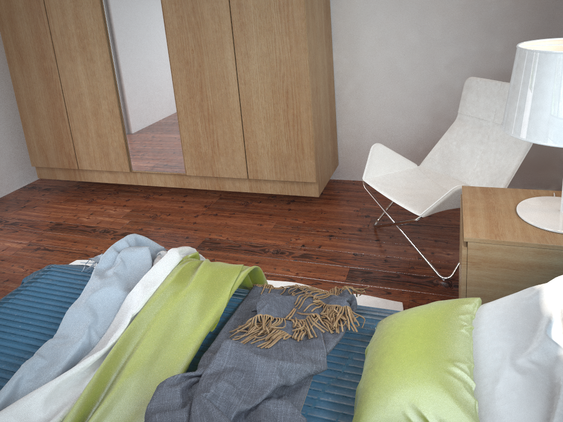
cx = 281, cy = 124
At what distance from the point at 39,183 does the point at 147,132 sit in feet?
4.43

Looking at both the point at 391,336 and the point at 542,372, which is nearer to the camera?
the point at 542,372

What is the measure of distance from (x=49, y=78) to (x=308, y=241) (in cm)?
209

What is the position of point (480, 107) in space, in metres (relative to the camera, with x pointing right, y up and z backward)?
(1.06, 0.09, -2.56)

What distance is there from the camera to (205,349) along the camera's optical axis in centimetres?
146

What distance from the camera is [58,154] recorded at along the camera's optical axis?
11.3 ft

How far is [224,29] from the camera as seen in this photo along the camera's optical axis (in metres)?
2.76

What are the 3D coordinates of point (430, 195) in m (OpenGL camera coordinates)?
(0.75, -0.36, -2.41)

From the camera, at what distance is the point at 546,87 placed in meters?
1.42

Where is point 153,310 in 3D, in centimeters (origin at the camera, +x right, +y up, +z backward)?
(-41, -60, -153)

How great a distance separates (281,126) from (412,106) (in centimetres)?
92

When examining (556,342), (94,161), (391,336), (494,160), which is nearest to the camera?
(556,342)

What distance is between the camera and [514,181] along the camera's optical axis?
3.05 m

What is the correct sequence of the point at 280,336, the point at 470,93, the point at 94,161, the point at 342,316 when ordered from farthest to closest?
1. the point at 94,161
2. the point at 470,93
3. the point at 342,316
4. the point at 280,336

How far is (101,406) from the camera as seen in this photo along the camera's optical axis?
1.18m

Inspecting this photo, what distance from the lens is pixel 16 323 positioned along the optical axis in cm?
166

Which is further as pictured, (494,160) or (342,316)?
(494,160)

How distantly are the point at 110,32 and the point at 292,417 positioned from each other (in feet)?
8.38

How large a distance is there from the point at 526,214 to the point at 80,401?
4.84ft

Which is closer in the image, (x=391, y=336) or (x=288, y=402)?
(x=288, y=402)

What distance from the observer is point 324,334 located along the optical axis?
4.55 feet

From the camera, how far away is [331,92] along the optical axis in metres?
3.18

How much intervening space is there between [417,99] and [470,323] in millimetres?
2027
